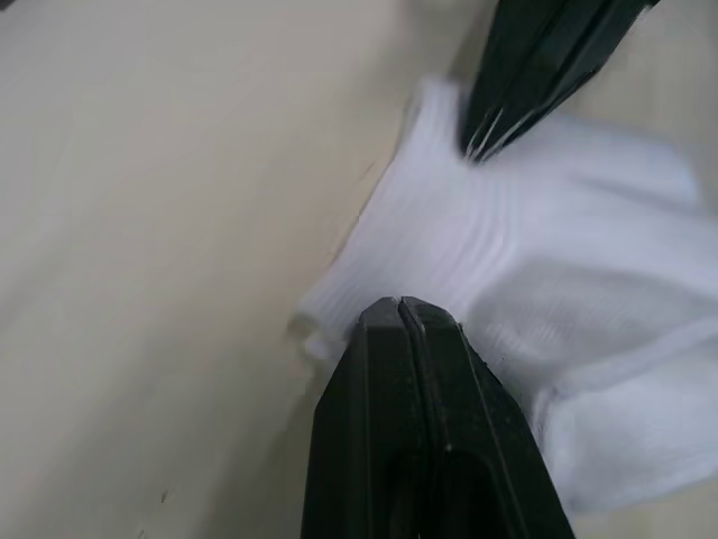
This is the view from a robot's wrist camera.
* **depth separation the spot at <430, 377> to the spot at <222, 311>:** 45 mm.
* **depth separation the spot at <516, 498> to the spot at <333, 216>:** 70 mm.
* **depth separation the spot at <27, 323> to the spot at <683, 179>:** 25 mm.
